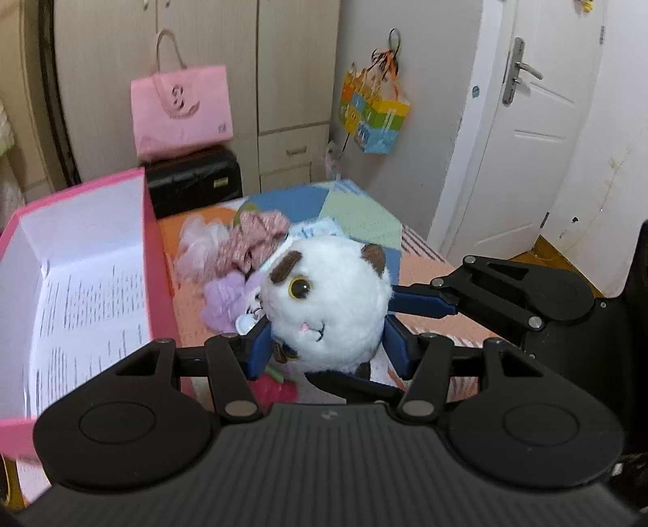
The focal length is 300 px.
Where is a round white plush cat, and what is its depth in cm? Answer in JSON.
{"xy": [326, 312], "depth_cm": 12.6}
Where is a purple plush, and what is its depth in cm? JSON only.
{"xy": [227, 296], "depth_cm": 25.8}
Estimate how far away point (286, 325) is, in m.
0.131
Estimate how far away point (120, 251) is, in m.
0.335
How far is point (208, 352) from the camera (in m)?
0.087
